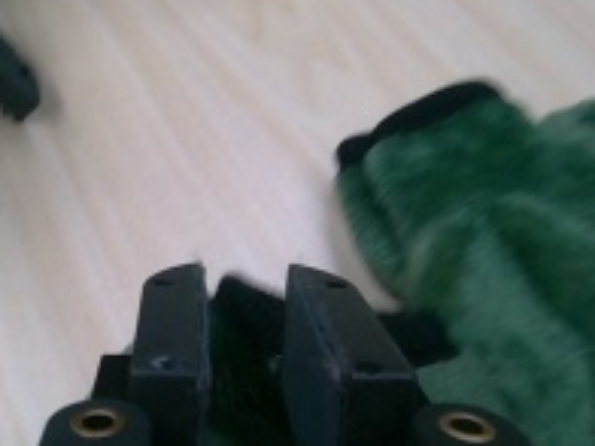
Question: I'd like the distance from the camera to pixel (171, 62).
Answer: around 250 mm

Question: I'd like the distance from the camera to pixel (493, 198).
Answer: around 177 mm

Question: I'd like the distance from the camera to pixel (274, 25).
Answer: around 267 mm

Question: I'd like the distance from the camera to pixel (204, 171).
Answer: around 221 mm

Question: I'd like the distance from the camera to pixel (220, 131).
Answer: around 232 mm

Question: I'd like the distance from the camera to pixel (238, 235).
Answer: around 208 mm

